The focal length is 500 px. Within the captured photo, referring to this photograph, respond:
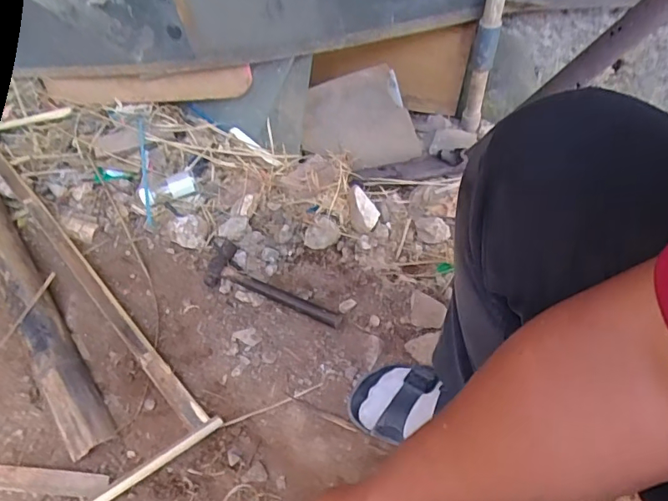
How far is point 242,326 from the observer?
2.466ft

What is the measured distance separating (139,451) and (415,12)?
73.8 centimetres

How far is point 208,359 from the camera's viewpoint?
0.724m

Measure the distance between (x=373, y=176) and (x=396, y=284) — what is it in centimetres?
18.6

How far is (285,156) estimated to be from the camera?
35.24 inches

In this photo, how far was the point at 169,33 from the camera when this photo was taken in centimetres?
82.9

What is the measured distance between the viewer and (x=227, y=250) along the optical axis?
805mm

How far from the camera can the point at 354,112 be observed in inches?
34.39

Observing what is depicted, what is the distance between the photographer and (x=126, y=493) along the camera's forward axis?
61.7 cm

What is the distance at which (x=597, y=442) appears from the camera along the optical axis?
0.884ft

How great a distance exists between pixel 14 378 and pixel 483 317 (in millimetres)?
671

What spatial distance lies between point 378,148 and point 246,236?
0.977 ft

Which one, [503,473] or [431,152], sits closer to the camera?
[503,473]

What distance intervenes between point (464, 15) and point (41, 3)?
72.9 cm

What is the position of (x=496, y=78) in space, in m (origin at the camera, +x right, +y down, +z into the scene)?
(0.276, -0.292, 0.854)

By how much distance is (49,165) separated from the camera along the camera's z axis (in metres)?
0.908

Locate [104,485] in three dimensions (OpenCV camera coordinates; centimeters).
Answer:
(-28.2, 28.9, 61.8)

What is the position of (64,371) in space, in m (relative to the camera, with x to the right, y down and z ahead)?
(-0.364, 0.163, 0.679)

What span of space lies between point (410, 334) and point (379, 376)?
4.00 inches

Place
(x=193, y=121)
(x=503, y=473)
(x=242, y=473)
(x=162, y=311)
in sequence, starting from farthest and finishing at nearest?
1. (x=193, y=121)
2. (x=162, y=311)
3. (x=242, y=473)
4. (x=503, y=473)

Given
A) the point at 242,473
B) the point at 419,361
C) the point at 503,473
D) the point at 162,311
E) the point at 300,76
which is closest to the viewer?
the point at 503,473

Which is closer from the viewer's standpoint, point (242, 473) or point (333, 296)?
point (242, 473)
